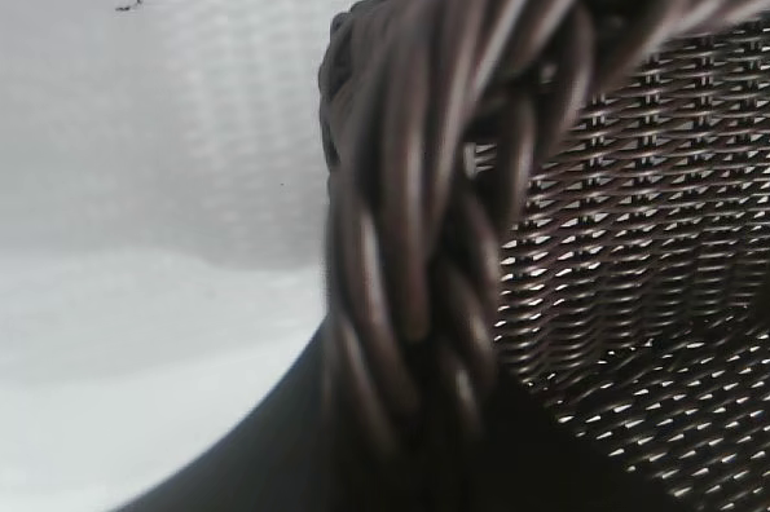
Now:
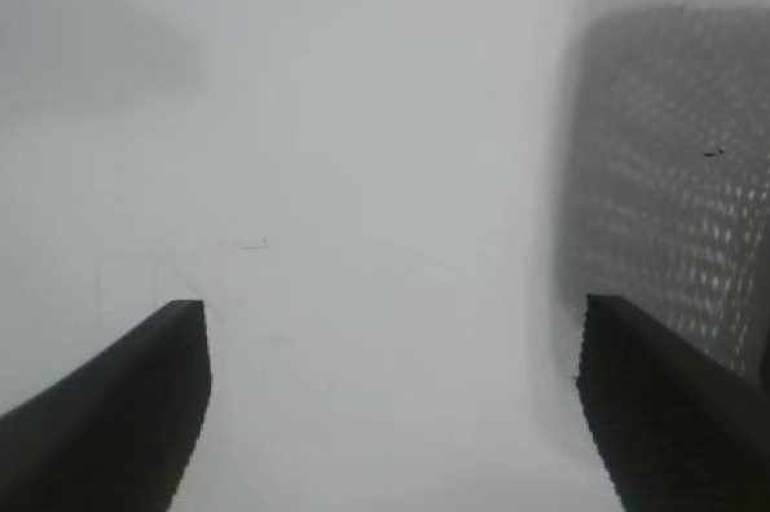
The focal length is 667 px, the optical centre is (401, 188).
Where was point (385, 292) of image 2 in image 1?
out of view
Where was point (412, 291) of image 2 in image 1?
out of view
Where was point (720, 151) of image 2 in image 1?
[137, 2]
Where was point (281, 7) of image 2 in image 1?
out of view
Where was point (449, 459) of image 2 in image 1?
out of view
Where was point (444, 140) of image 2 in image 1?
out of view
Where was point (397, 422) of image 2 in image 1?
out of view
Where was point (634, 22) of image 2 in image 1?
out of view
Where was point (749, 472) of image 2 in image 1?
on the gripper
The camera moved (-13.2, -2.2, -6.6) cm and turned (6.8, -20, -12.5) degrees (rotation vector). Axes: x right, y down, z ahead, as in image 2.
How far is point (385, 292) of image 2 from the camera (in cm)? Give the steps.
Same point in image 1: out of view, so can't triangulate
Depth: about 29.8 cm
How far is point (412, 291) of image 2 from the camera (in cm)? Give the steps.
Same point in image 1: out of view, so can't triangulate
Depth: about 29.9 cm
